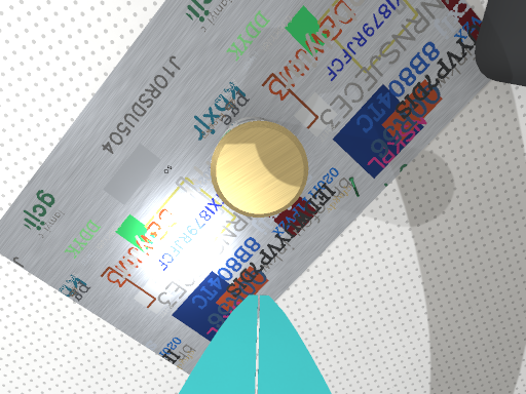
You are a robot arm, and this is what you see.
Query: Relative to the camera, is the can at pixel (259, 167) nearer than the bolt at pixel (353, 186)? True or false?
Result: True
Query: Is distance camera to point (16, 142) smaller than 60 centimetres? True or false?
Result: True
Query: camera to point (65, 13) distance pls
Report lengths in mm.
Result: 294 millimetres
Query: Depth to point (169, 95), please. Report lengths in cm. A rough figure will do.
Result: 32 centimetres
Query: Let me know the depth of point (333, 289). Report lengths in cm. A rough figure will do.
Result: 39 centimetres
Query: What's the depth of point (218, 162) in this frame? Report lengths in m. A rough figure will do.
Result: 0.21 metres
